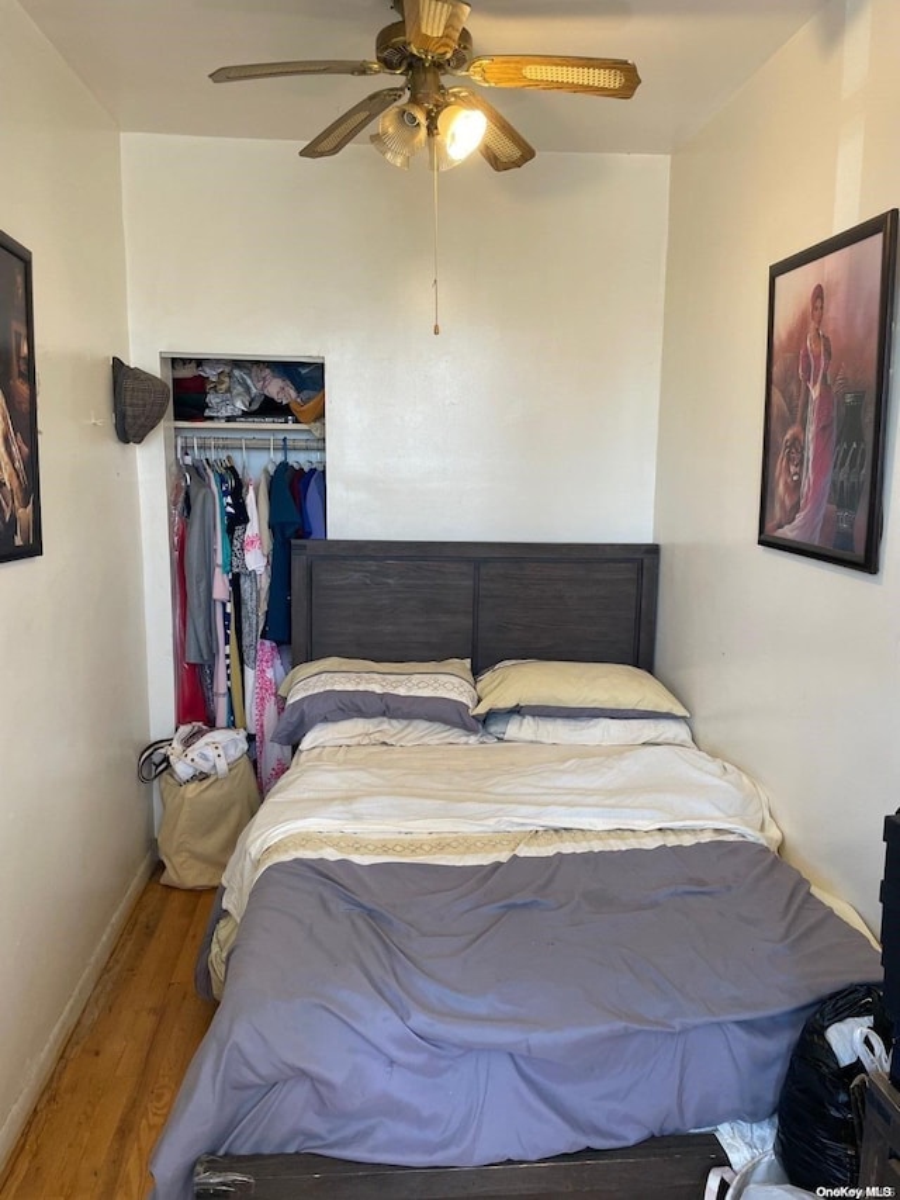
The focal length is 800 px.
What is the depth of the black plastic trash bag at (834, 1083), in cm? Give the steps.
Edge pixels: (857, 984), (805, 1190)
True size ≈ 36.1 cm
Size in the image = √((857 − 805)² + (1190 − 984)²) = 212 px
Depth = focal length × true size / size in the image = 800 × 36.1 / 212 = 136.2 cm
